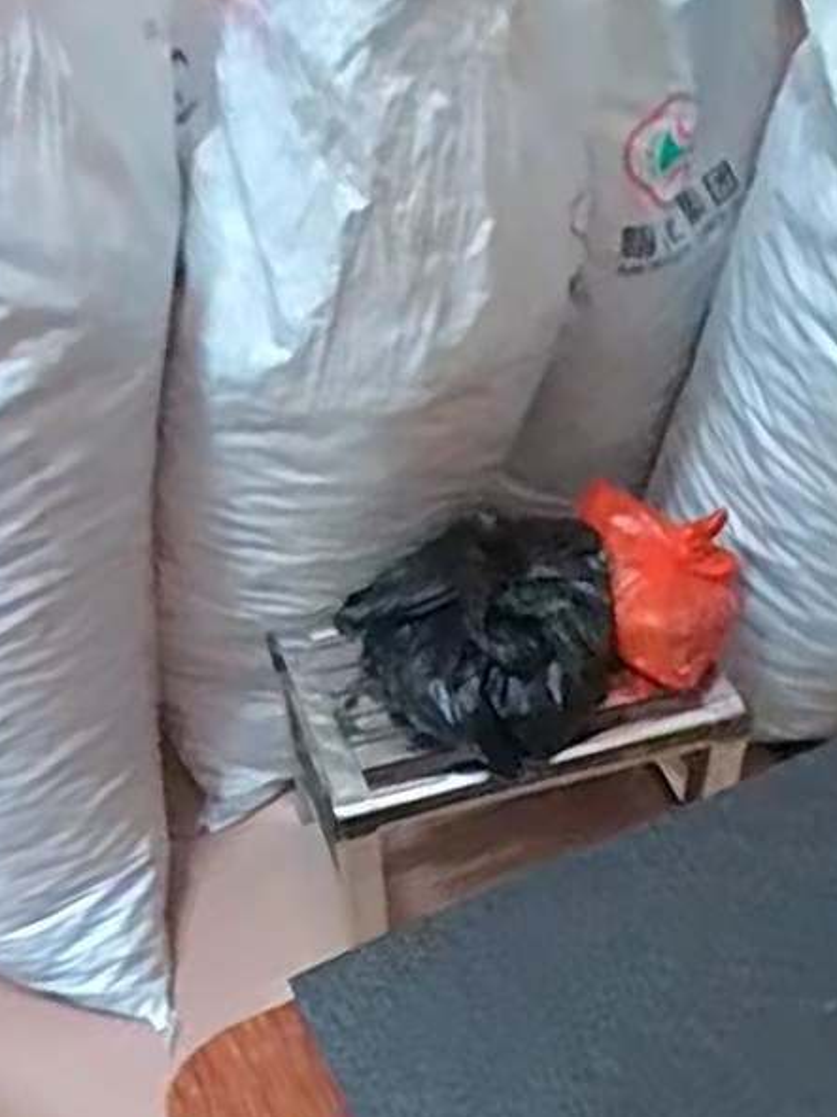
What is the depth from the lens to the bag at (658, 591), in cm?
94.3
